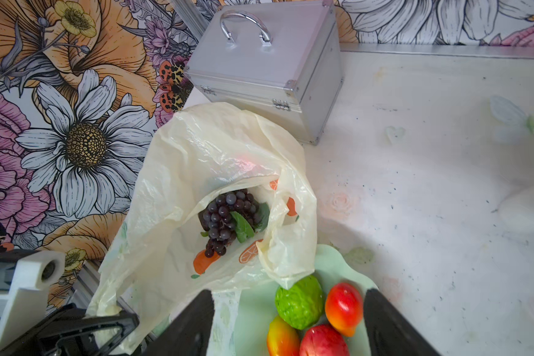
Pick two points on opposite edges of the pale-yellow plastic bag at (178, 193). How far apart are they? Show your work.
Real span ≈ 29.1 cm
Opposite edges: (154, 134), (218, 290)
Span in the image = √((218 - 154)² + (290 - 134)²) = 169 px
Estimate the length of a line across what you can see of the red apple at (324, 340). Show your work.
Real span ≈ 5.7 cm
Opposite edges: (302, 340), (343, 340)
Span in the image = 343 - 302 = 41 px
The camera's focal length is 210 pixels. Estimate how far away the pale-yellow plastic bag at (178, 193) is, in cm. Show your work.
Distance from the camera = focal length × real span / span in the image = 210 × 29.1 / 169 = 36.2 cm
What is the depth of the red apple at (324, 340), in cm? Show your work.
Distance from the camera = focal length × real span / span in the image = 210 × 5.7 / 41 = 29.2 cm
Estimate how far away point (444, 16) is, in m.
0.380
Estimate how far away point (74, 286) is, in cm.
56.4
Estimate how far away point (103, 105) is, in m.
0.518
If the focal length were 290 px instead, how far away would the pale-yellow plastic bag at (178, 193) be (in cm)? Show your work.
Distance from the camera = focal length × real span / span in the image = 290 × 29.1 / 169 = 49.9 cm
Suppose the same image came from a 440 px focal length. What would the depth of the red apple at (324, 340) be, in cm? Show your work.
Distance from the camera = focal length × real span / span in the image = 440 × 5.7 / 41 = 61.2 cm
